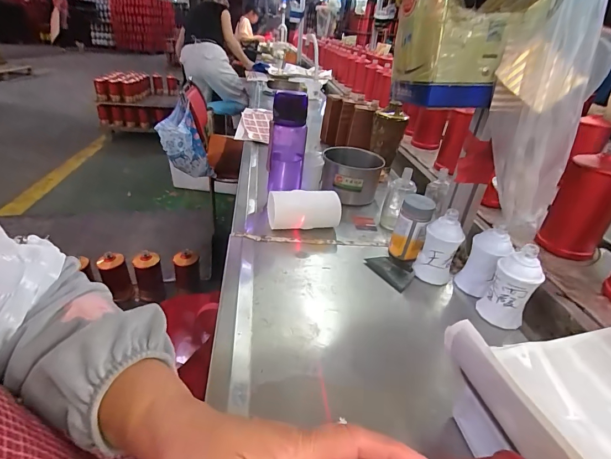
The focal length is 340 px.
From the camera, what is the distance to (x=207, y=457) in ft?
0.579

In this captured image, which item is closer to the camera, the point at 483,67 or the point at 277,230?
the point at 483,67

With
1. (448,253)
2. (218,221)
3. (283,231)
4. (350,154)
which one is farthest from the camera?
(218,221)

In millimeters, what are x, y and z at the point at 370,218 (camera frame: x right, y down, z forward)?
(136, -23, 718)

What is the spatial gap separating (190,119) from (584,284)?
50.59 inches

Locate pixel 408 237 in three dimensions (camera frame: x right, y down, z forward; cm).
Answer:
(17.4, 1.3, 58.0)

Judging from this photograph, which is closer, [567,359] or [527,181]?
[567,359]

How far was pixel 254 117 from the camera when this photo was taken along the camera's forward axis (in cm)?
115.9

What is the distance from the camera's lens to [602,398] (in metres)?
0.337

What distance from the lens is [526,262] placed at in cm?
45.8

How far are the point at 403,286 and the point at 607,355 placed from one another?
241mm

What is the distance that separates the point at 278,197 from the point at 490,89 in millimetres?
373

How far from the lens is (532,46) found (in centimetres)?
41.0

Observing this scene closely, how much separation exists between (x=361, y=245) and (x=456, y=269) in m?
0.167

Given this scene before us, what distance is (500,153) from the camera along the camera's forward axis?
18.73 inches

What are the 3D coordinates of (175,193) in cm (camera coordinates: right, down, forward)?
(-88.8, -24.5, 228.9)

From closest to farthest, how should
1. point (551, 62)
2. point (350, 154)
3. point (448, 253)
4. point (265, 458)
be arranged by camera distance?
point (265, 458), point (551, 62), point (448, 253), point (350, 154)

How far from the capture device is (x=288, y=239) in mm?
621

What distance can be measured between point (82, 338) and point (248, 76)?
2459mm

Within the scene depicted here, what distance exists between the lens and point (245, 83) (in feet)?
8.584

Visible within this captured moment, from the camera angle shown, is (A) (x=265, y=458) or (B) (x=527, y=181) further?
(B) (x=527, y=181)

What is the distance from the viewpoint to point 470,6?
1.270 feet

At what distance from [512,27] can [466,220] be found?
293 mm
